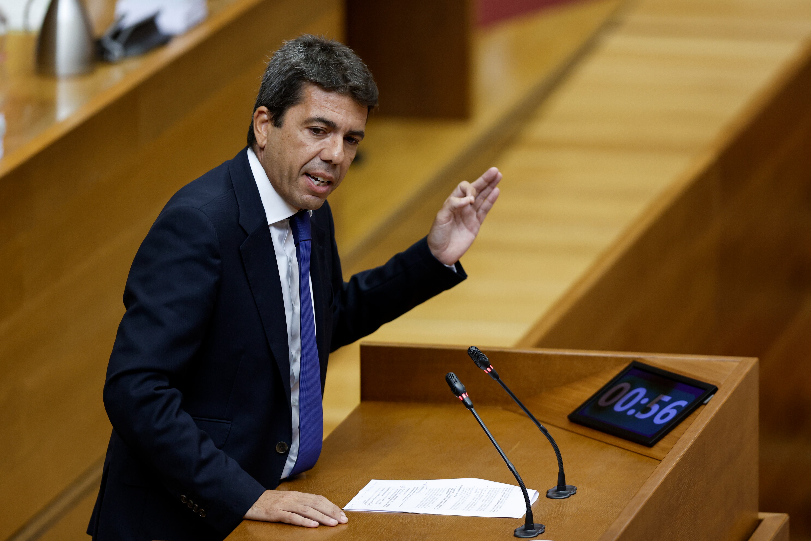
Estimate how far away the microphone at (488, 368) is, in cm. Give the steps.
Edges: (475, 346), (559, 498)
Actual size across the line of sight: about 25.7 cm
Size in pixels = sqrt((559 - 475)^2 + (498 - 346)^2) = 174 px
Focal length: about 7360 px
Depth = focal length * actual size / size in pixels = 7360 * 25.7 / 174 = 1087.1 cm
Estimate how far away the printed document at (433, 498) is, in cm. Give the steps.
Edges: (356, 493), (525, 501)
Actual size across the line of sight: about 24.9 cm
Size in pixels = sqrt((525 - 356)^2 + (501 - 493)^2) = 169 px
Depth = focal length * actual size / size in pixels = 7360 * 24.9 / 169 = 1084.4 cm
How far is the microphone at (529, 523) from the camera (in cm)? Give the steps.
Edges: (453, 373), (530, 537)
Actual size across the line of sight: about 26.5 cm
Size in pixels = sqrt((530 - 453)^2 + (537 - 373)^2) = 181 px
Depth = focal length * actual size / size in pixels = 7360 * 26.5 / 181 = 1077.6 cm
